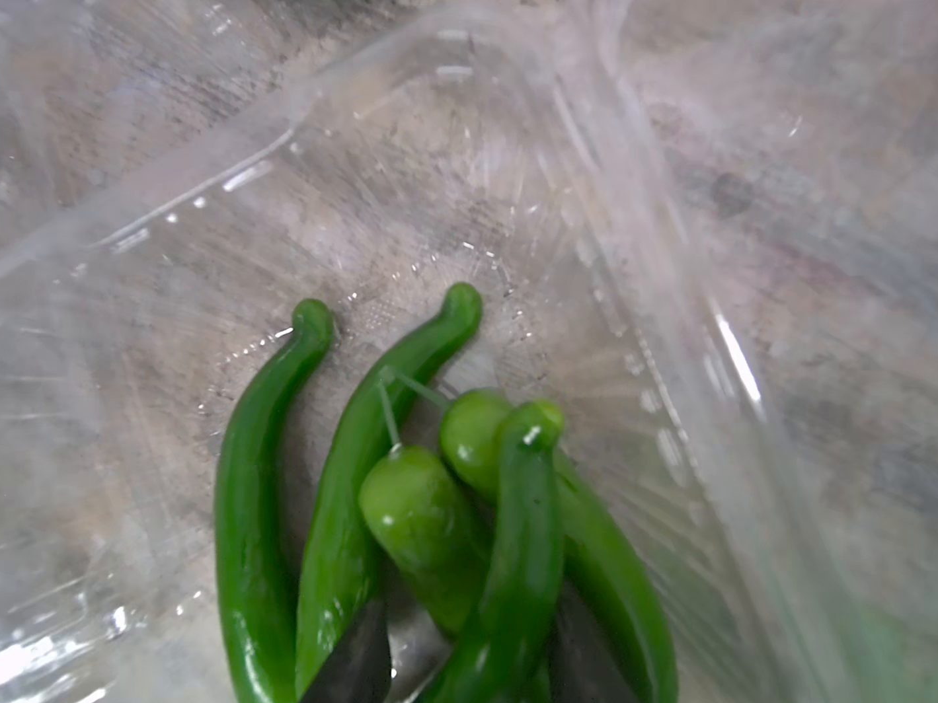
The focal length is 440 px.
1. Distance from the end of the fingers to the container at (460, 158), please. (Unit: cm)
I'd put it at 11.3 centimeters.
